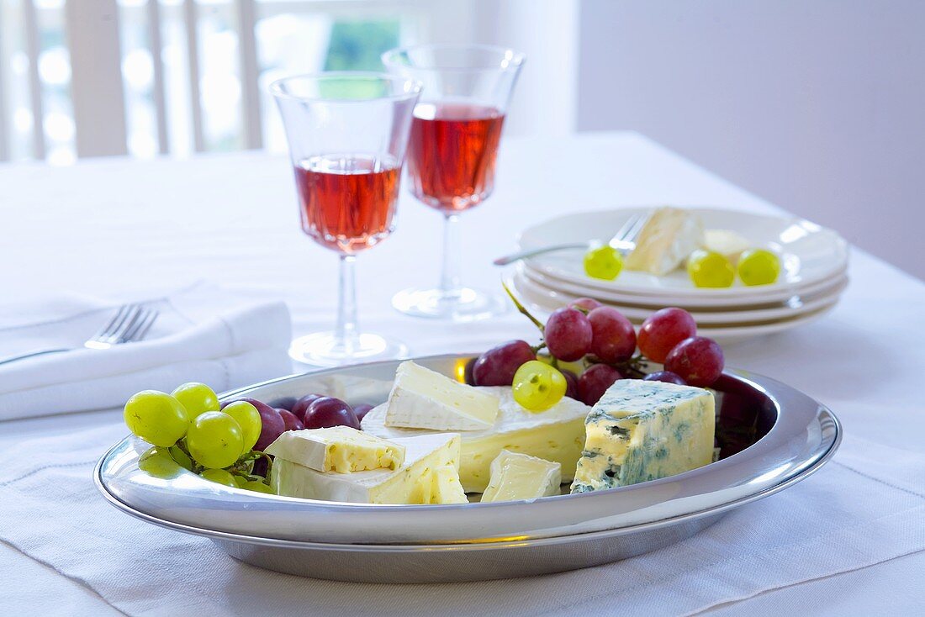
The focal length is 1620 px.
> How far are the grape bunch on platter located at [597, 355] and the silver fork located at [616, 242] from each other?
roughly 25.5 cm
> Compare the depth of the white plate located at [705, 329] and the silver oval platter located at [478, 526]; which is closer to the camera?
Going with the silver oval platter.
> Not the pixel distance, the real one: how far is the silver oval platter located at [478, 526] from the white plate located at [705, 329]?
Approximately 28.6 cm.
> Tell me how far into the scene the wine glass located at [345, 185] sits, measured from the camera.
Its depth is about 85.5 cm.
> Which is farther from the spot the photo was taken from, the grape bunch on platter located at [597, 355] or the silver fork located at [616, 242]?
The silver fork is deeper.
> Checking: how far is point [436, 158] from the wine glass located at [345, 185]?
Roughly 11.1 cm in a straight line.
